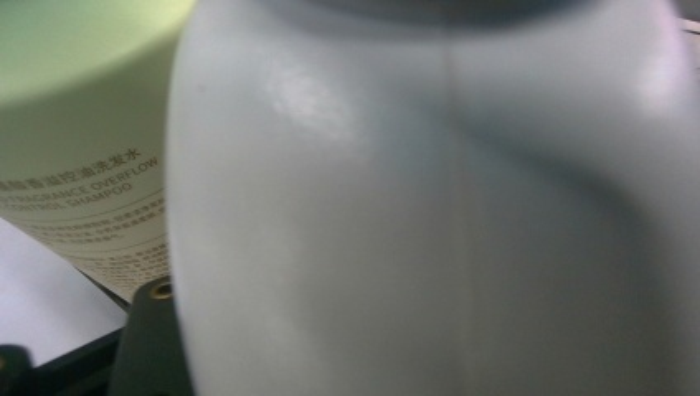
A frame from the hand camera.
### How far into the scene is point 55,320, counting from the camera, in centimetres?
The distance between the lens and point 55,320 is 22.3 centimetres.

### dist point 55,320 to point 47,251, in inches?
Point 47,251 lies at a distance from point 55,320 of about 2.3 inches.

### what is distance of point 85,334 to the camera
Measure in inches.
Relative to the camera, point 85,334 sits at a depth of 8.6 inches.

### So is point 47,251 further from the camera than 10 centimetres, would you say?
yes

